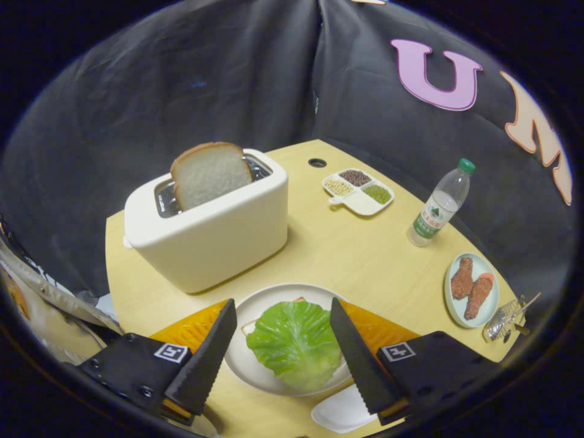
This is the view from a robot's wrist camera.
d(pixel (x=326, y=188), the table at (x=358, y=255)) - 19.6 cm
sensor-to-table at (x=358, y=255) distance - 35.2 cm
pixel (x=194, y=332) or the toaster at (x=212, y=234) farther away - The toaster at (x=212, y=234)
farther from camera (pixel (x=426, y=277) vs pixel (x=408, y=316)) - Pixel (x=426, y=277)
proximity winner pixel (x=326, y=188) vs pixel (x=328, y=86) - Pixel (x=326, y=188)
camera depth of pixel (x=385, y=247) - 36.5 cm
pixel (x=238, y=277) camera depth - 30.6 cm
